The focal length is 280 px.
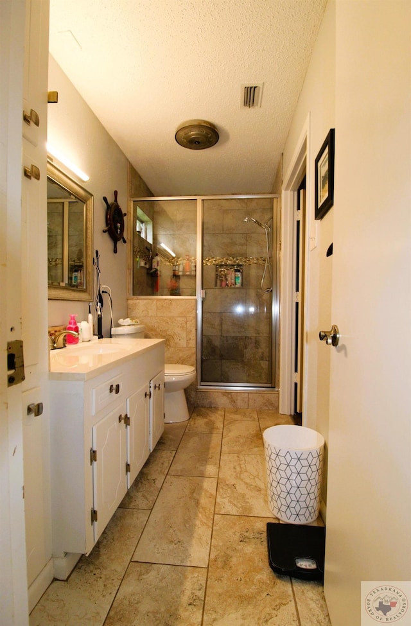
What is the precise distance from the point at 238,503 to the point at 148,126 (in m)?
2.77

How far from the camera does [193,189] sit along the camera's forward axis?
3.53 meters

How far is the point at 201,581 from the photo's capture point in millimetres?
1021

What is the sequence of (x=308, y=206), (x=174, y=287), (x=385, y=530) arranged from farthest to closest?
(x=174, y=287) → (x=308, y=206) → (x=385, y=530)

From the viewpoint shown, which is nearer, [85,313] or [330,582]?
[330,582]

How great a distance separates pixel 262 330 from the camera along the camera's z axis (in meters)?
3.27

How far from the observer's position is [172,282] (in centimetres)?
325

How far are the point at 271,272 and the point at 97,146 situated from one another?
6.94 feet

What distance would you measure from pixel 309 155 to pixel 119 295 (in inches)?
77.8

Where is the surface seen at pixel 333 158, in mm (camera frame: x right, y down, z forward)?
(565, -682, 1213)

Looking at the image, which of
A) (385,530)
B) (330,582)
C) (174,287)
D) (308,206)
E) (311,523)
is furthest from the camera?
(174,287)

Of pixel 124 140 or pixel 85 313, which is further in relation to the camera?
pixel 124 140

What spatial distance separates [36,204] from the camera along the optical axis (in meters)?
0.96

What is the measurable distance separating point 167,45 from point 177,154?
1.13 m

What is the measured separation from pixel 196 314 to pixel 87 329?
1.31 m

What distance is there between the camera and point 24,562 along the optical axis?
484mm

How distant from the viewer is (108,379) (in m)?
1.16

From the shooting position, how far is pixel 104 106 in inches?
81.5

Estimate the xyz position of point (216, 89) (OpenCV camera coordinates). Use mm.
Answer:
(73, -1544, 1901)

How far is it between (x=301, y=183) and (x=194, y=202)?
3.97ft

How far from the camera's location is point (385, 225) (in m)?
0.54

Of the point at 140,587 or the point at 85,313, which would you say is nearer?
the point at 140,587

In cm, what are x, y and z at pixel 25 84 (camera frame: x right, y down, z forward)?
(-59, -75, 91)
